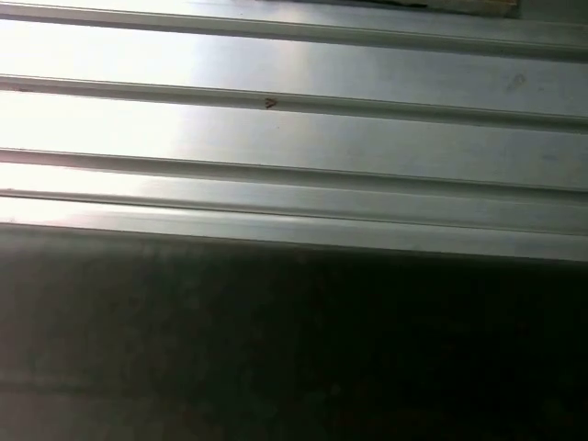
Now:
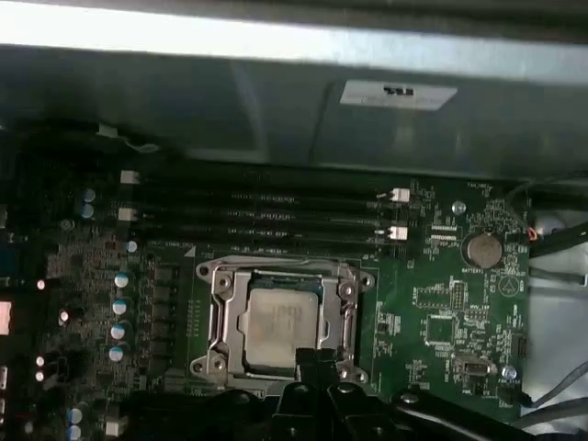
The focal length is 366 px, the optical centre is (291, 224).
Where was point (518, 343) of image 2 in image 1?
out of view
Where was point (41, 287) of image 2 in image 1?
out of view
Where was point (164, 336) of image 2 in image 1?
out of view
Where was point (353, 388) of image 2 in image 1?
on the gripper
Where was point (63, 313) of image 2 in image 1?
out of view
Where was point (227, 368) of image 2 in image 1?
out of view
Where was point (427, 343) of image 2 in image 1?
out of view
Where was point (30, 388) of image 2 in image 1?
out of view
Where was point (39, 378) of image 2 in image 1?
out of view
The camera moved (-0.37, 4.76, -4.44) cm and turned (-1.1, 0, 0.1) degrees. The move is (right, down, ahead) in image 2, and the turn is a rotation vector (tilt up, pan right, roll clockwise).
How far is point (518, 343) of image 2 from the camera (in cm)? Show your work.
Match in image 1: out of view, so can't triangulate
Depth ≈ 20.9 cm
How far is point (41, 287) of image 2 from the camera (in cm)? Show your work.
Match in image 1: out of view, so can't triangulate
Depth ≈ 19.8 cm
